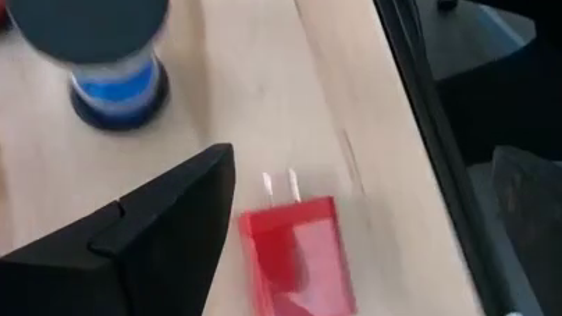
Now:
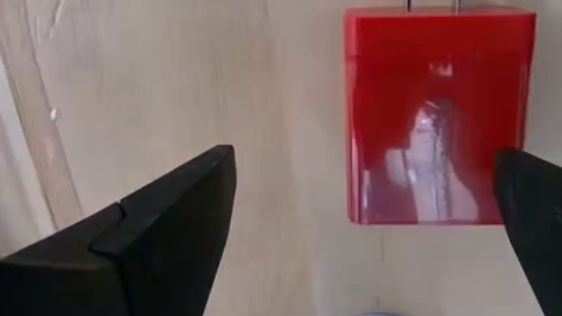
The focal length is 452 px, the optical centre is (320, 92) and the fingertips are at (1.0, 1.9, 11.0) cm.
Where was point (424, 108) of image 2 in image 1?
[293, 257]
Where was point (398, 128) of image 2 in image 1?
[281, 271]
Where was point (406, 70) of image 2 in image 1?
[278, 237]
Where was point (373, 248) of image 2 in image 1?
out of view
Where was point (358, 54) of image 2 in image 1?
[253, 234]
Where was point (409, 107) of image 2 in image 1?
[285, 258]
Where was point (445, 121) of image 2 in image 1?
[305, 262]
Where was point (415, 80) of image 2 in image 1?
[283, 241]
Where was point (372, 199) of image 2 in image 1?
out of view
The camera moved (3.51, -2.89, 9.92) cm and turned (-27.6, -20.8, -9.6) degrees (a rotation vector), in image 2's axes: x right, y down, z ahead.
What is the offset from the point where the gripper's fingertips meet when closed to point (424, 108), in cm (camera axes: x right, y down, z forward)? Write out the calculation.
Same point in image 1: (293, 257)
Lens distortion: small
With the camera's turn undone = (293, 257) rotated by (27.6, 20.8, 9.6) degrees = (452, 40)
Disparity in y = 40 - 108 = -68 px
Pixels from centre = 40 - 92 = -52 px
Depth = (focal length * move down - pixels from centre * move ahead) / disparity = (452 * (-2.89) - (-52) * 9.92) / (-68) = (-1306.28 - (-515.84)) / (-68) = -790.44 / (-68) = 11.6 cm
Right of the camera = (x - centre x) * depth / focal length = (424 - 320) * 11.6 / 452 = 2.7 cm
Down from the camera = (y - centre y) * depth / focal length = (108 - 92) * 11.6 / 452 = 0.4 cm
From the fingertips = (right, down, depth) - fingertips = (2.7, 0.4, 11.6) - (1.0, 1.9, 11.0) = (1.7, -1.5, 0.6) cm
If I closed now, would that point be between the fingertips? maybe
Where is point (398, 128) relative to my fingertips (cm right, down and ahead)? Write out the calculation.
Same point in image 1: (281, 271)
Lens distortion: small
With the camera's turn undone = (281, 271) rotated by (27.6, 20.8, 9.6) degrees = (438, 50)
Disparity in y = 50 - 128 = -78 px
Pixels from centre = 50 - 92 = -42 px
Depth = (focal length * move down - pixels from centre * move ahead) / disparity = (452 * (-2.89) - (-42) * 9.92) / (-78) = (-1306.28 - (-416.64)) / (-78) = -889.64 / (-78) = 11.4 cm
Right of the camera = (x - centre x) * depth / focal length = (398 - 320) * 11.4 / 452 = 2.0 cm
Down from the camera = (y - centre y) * depth / focal length = (128 - 92) * 11.4 / 452 = 0.9 cm
From the fingertips = (right, down, depth) - fingertips = (2.0, 0.9, 11.4) - (1.0, 1.9, 11.0) = (1.0, -1.0, 0.4) cm
If I closed now, would that point be between the fingertips? maybe
